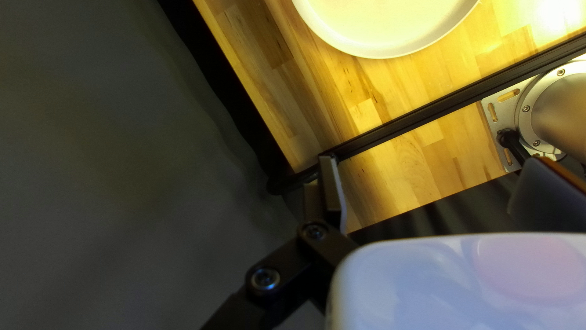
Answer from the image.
Between pixel (505, 166) and pixel (83, 163), the one that lies farther from the camera is pixel (505, 166).
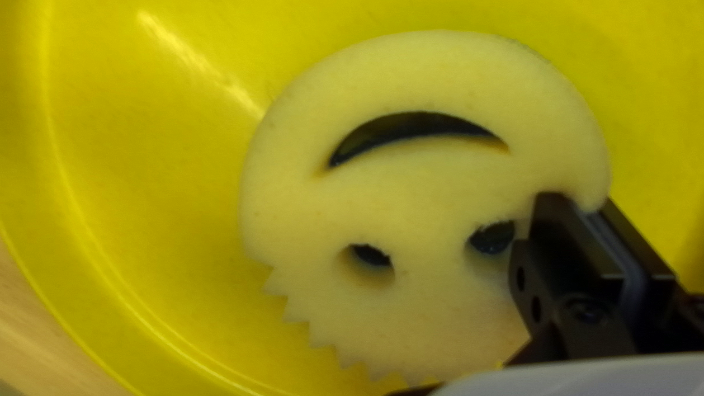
Between pixel (296, 35) and pixel (374, 161), the one that lies farther from the camera is pixel (296, 35).
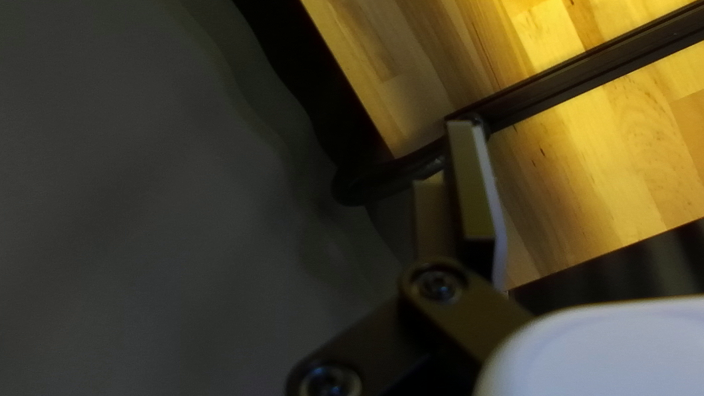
Between pixel (74, 90) and pixel (354, 90), the one that lies farther from the camera is pixel (354, 90).
